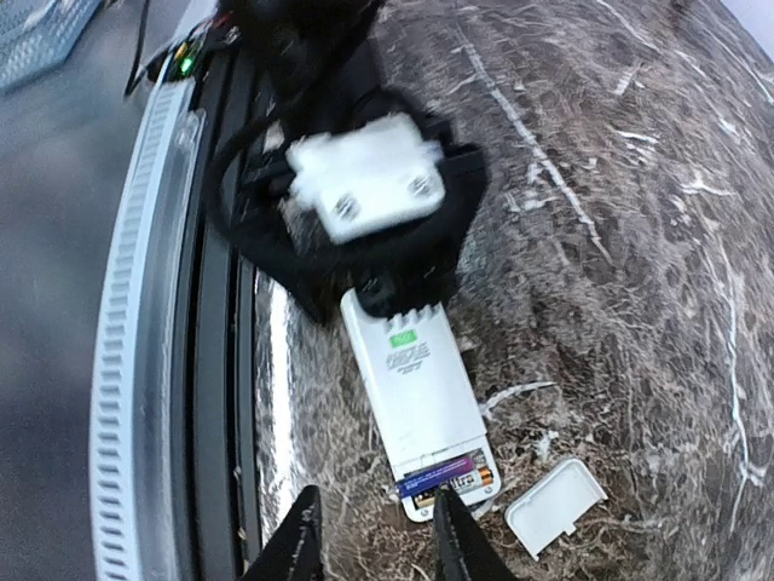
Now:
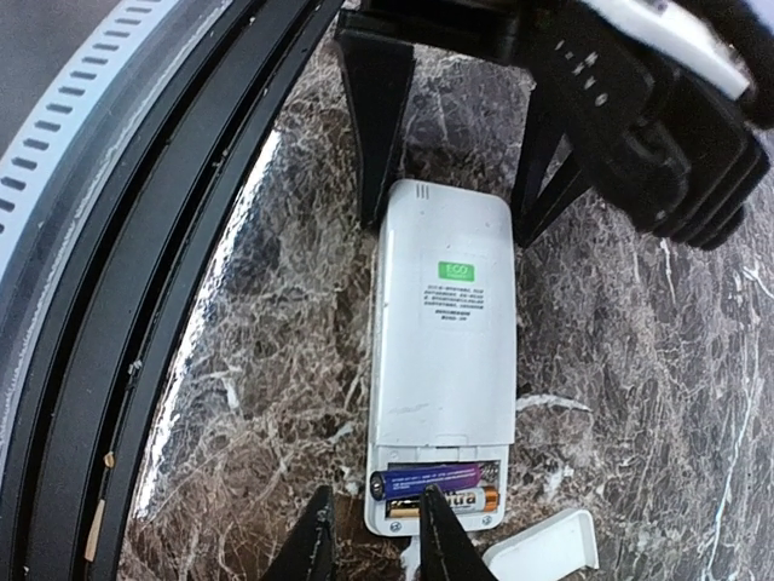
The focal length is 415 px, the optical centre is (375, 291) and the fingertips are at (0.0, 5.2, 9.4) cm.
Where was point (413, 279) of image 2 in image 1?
[375, 356]
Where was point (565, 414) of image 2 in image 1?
[533, 394]
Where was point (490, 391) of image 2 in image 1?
[454, 405]
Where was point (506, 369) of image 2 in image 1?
[460, 388]
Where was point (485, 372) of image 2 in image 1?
[446, 394]
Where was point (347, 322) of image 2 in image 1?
[352, 396]
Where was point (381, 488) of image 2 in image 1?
[401, 491]
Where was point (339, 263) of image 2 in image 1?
[333, 361]
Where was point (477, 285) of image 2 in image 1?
[420, 340]
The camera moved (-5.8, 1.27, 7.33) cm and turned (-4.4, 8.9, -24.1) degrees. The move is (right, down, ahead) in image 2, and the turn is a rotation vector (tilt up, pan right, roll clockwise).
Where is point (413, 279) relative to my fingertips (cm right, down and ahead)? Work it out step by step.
Same point in image 1: (375, 356)
Lens distortion: small
Without the rotation = (375, 356) rotated by (4.4, -8.9, 24.1) degrees = (292, 306)
Disparity in x = 292 - 413 = -121 px
Pixels from centre = 292 - 375 = -83 px
Depth = (focal length * move right - pixels from centre * move ahead) / disparity = (415 * (-5.8) - (-83) * 7.33) / (-121) = (-2407 - (-608.39)) / (-121) = -1798.61 / (-121) = 14.9 cm
Right of the camera = (x - centre x) * depth / focal length = (413 - 375) * 14.9 / 415 = 1.4 cm
Down from the camera = (y - centre y) * depth / focal length = (279 - 291) * 14.9 / 415 = -0.4 cm
From the fingertips = (right, down, depth) - fingertips = (1.4, -0.4, 14.9) - (0.0, 5.2, 9.4) = (1.4, -5.6, 5.5) cm
If I closed now, would that point be between the fingertips? no
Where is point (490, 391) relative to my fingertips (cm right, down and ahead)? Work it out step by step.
Same point in image 1: (454, 405)
Lens distortion: small
Without the rotation = (454, 405) rotated by (4.4, -8.9, 24.1) degrees = (344, 380)
Disparity in x = 344 - 490 = -146 px
Pixels from centre = 344 - 375 = -31 px
Depth = (focal length * move right - pixels from centre * move ahead) / disparity = (415 * (-5.8) - (-31) * 7.33) / (-146) = (-2407 - (-227.23)) / (-146) = -2179.77 / (-146) = 14.9 cm
Right of the camera: about 4.3 cm
Down from the camera: about 3.8 cm
From the fingertips = (right, down, depth) - fingertips = (4.3, 3.8, 14.9) - (0.0, 5.2, 9.4) = (4.3, -1.4, 5.5) cm
If I closed now, would that point be between the fingertips? no
